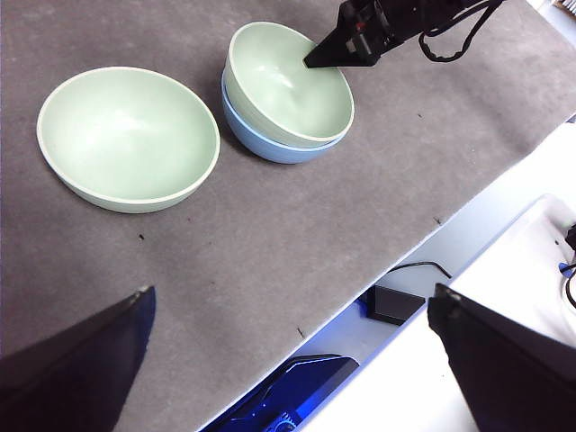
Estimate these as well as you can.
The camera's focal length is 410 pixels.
sideways move to the green bowl near <127, 134>	16 cm left
gripper advance to level with the green bowl near <127, 134>	28 cm
